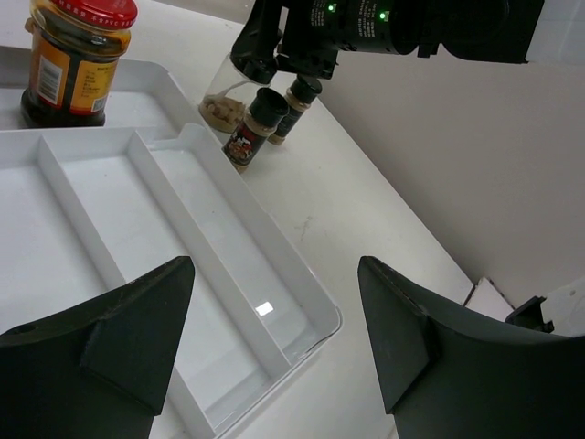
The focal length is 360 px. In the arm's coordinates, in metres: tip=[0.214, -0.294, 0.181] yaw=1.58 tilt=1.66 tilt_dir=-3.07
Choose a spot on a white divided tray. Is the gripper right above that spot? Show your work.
White divided tray: pixel (302, 274)
Where the gripper would land: (149, 390)
Offset right in the image ≈ 0.110 m
Offset up in the image ≈ 0.126 m
Image right, in the arm's axes = (cos(yaw), sin(yaw)) = (cos(1.58), sin(1.58)) = (-0.009, 1.000)
Image up, in the arm's axes = (-sin(yaw), cos(yaw)) = (-1.000, -0.009)
Move = offset right · image right + offset up · image up = 0.110 · (-0.009, 1.000) + 0.126 · (-1.000, -0.009) = (-0.127, 0.109) m
Target = tip + move = (0.214, -0.294) + (-0.127, 0.109) = (0.087, -0.185) m
Length of the move = √((-0.127)² + 0.109²) = 0.167 m
Lined up (within 0.02 m)? 0.167 ≥ 0.02, so no
